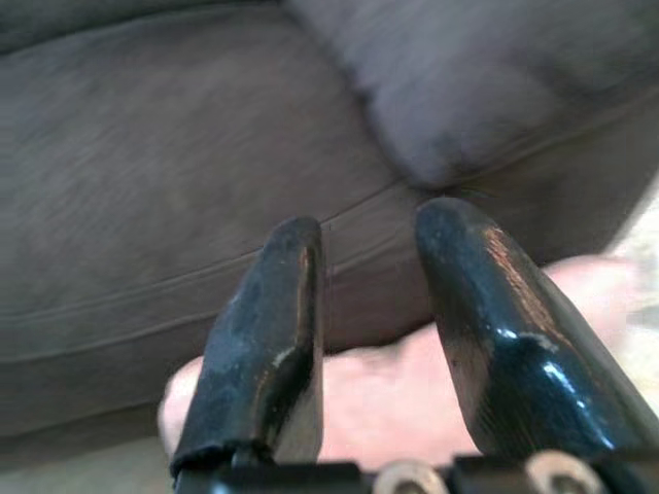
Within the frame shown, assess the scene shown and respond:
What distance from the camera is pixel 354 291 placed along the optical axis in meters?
0.37

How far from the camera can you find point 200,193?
344 millimetres

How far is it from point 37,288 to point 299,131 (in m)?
0.26

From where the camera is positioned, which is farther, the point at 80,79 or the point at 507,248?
the point at 80,79

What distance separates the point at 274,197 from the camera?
340mm

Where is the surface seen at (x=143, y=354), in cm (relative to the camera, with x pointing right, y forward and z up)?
(-17.5, 39.4, -11.2)

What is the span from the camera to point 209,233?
1.110 feet

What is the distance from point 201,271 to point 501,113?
254mm

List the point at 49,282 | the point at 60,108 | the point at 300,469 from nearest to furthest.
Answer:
1. the point at 300,469
2. the point at 49,282
3. the point at 60,108

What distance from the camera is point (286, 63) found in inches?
17.15

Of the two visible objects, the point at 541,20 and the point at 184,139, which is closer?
the point at 541,20

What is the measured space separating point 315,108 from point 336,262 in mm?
141

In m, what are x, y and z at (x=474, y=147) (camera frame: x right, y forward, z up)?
(0.102, 0.288, 0.062)

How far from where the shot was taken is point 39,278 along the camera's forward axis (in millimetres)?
344

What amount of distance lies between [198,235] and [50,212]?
5.12 inches

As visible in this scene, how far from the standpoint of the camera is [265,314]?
0.06 meters

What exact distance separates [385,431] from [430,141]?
22.5cm

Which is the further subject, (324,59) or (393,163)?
(324,59)

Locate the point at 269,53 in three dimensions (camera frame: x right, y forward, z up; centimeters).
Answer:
(-6.4, 46.0, 20.3)

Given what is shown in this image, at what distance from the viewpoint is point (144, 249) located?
34.0cm

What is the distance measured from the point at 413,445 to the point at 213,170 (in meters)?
0.28

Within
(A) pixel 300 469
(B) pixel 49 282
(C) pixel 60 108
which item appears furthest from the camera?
(C) pixel 60 108

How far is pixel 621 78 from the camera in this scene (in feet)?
0.90
